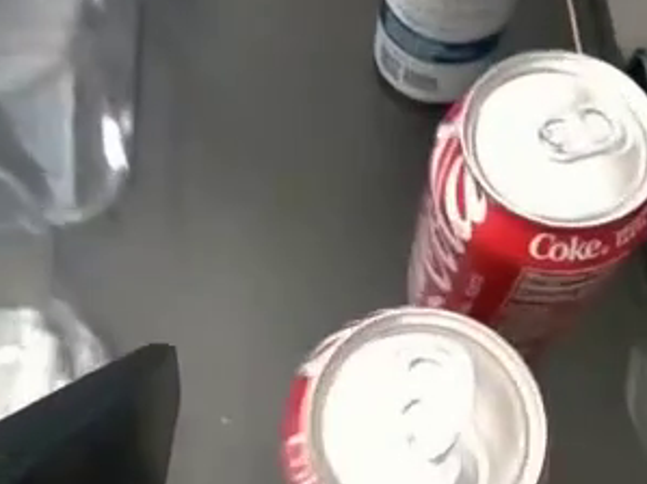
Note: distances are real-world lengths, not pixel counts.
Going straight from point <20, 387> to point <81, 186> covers 91mm.
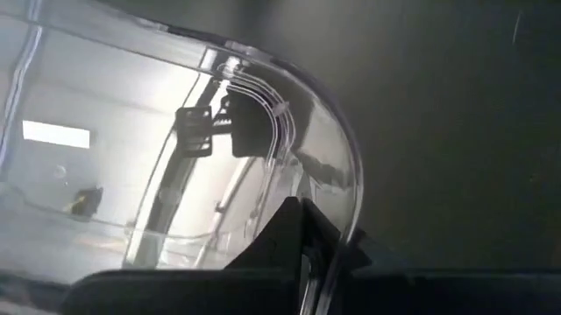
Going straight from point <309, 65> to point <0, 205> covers 204mm.
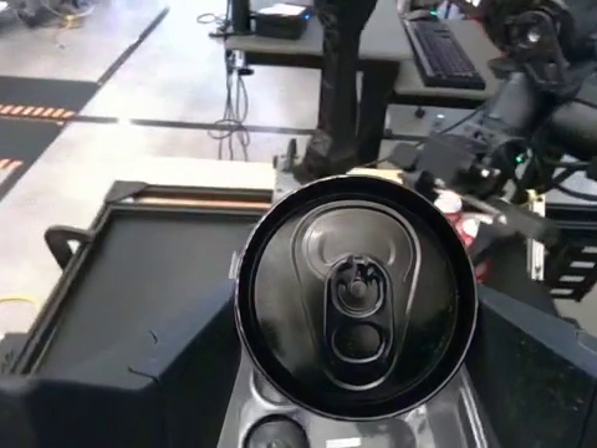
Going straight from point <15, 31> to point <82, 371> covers 5138mm.
